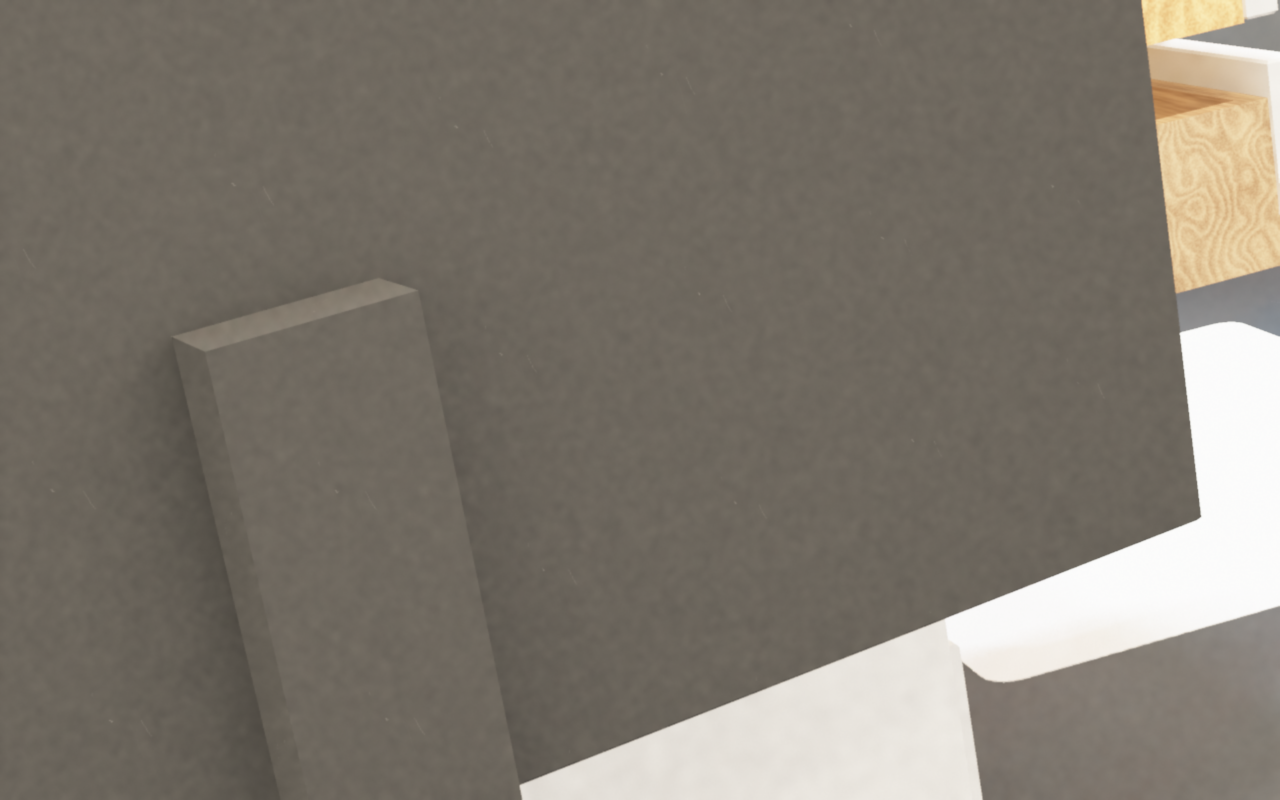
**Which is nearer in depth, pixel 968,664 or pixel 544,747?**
pixel 544,747

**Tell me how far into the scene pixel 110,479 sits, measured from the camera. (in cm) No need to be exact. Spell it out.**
fifty-nine centimetres

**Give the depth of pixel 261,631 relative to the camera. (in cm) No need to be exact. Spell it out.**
fifty-nine centimetres

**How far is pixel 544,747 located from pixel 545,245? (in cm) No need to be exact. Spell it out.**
fourteen centimetres

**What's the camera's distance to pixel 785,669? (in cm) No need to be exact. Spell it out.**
sixty-nine centimetres

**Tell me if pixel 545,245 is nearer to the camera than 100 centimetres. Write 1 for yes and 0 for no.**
1

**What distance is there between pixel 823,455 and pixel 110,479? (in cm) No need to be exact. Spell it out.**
twenty centimetres

